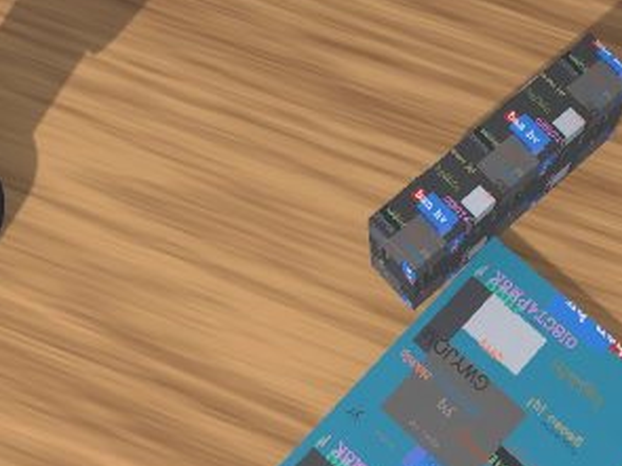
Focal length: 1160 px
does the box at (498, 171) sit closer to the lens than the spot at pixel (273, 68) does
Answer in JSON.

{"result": true}

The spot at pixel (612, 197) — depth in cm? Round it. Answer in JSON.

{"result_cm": 70}

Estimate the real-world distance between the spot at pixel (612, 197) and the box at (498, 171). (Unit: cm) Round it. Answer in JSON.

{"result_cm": 12}

